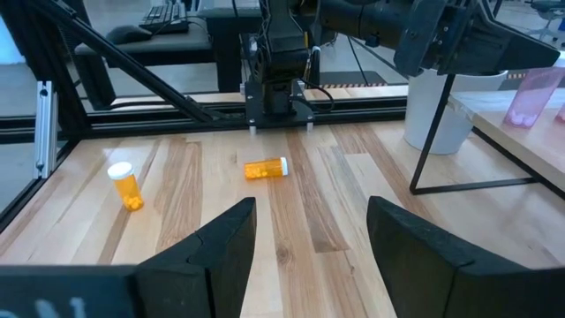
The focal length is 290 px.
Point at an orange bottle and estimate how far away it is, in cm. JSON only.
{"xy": [274, 167], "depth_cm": 41.8}
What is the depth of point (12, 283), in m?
0.04
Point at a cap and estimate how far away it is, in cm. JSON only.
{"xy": [120, 170], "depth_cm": 33.6}
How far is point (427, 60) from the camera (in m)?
0.23
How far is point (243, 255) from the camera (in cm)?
8.5
